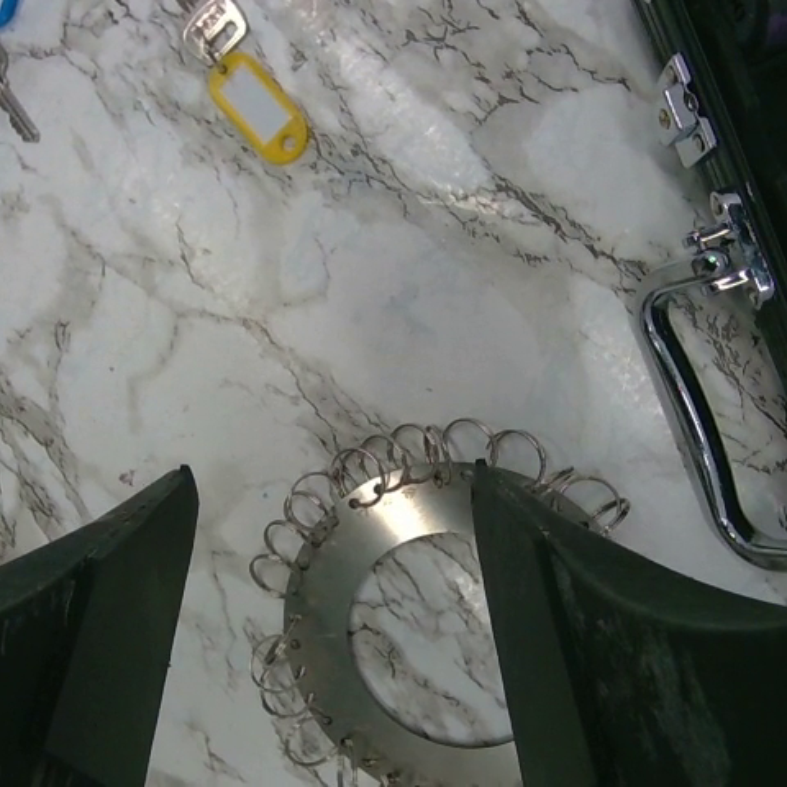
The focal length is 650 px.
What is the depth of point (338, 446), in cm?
25.3
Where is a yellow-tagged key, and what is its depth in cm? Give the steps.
Position in the image: (243, 89)
Endpoints: (218, 61), (300, 155)
Size in the image = √((300 - 218)² + (155 - 61)²) = 125 px
Real size ≈ 4.9 cm
Distance from the camera = focal length · real size / size in the image = 650 · 4.9 / 125 = 25.5 cm
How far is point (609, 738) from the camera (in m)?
0.07
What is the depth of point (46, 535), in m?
0.29
